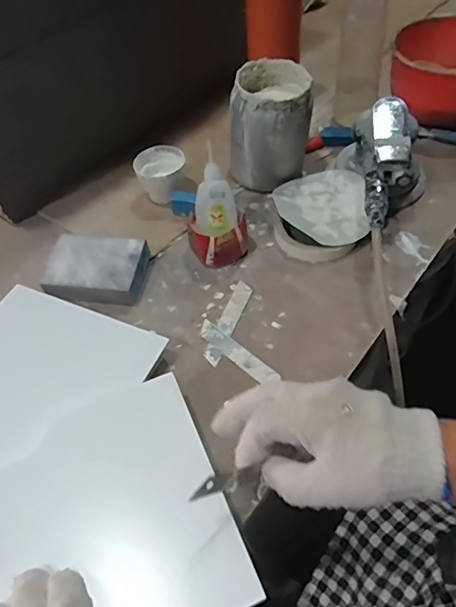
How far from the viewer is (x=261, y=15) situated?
0.601 m

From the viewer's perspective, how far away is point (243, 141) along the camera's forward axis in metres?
0.550

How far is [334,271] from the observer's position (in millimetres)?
518

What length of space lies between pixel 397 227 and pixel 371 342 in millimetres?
169

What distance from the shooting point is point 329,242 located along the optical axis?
51.7cm

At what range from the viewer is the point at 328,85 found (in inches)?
28.55

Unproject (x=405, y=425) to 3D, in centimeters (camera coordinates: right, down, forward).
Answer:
(11.5, 7.9, 31.0)

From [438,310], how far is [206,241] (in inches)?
26.35

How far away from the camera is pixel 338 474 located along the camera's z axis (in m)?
0.298

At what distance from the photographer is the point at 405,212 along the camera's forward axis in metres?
0.566

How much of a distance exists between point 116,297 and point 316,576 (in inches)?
12.78

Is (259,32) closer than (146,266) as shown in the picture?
No

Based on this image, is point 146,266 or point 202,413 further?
point 146,266

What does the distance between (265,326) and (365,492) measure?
207 mm

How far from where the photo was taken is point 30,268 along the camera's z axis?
543 millimetres

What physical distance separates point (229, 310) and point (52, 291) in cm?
18.4

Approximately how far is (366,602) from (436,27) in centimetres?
73.4

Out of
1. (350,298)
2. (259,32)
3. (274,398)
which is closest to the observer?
(274,398)

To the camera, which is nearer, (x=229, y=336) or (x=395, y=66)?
(x=229, y=336)

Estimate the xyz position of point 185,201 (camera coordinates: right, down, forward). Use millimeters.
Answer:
(-50, -120, 564)

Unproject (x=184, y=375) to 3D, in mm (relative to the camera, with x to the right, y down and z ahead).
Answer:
(-40, 67, 446)

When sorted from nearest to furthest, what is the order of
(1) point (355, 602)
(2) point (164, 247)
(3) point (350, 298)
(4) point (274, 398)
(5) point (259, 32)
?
(4) point (274, 398) → (1) point (355, 602) → (3) point (350, 298) → (2) point (164, 247) → (5) point (259, 32)

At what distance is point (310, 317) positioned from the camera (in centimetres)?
47.9
